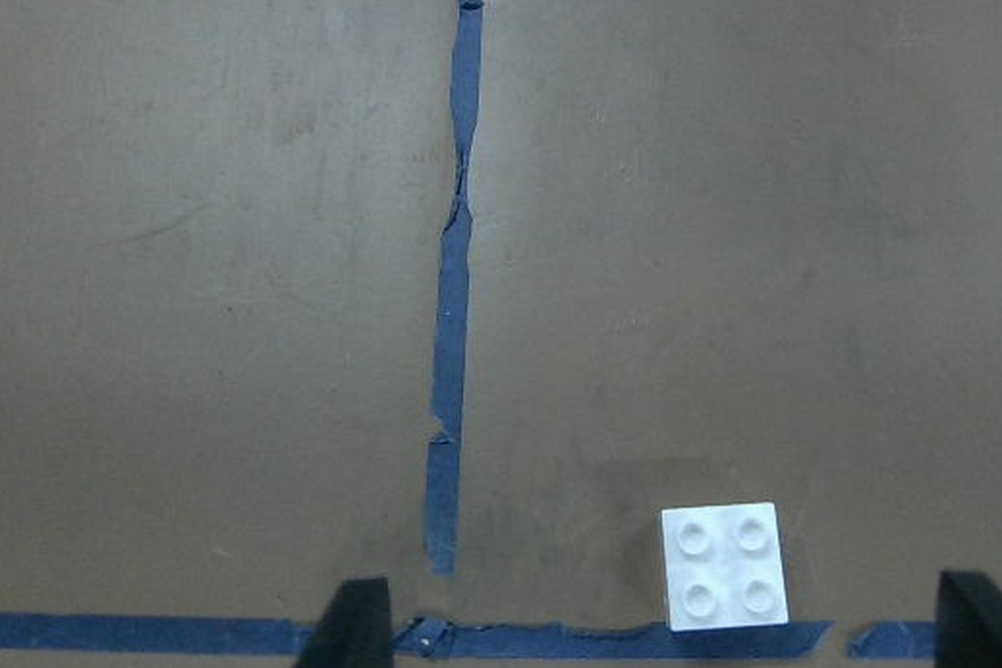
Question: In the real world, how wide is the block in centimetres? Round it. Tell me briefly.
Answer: Best guess: 3 cm.

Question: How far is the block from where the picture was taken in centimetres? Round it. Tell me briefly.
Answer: 24 cm, roughly.

